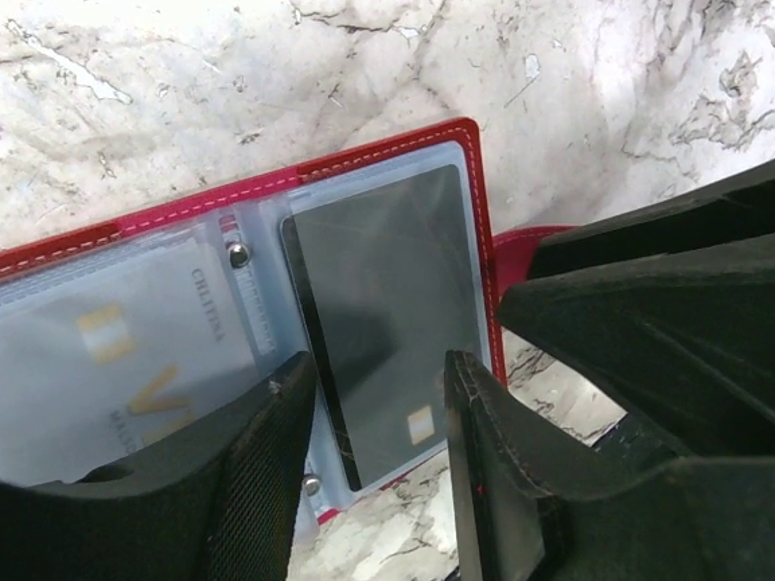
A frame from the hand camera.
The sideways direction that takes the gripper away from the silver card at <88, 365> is right.
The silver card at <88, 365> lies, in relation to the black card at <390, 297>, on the left side of it in the image.
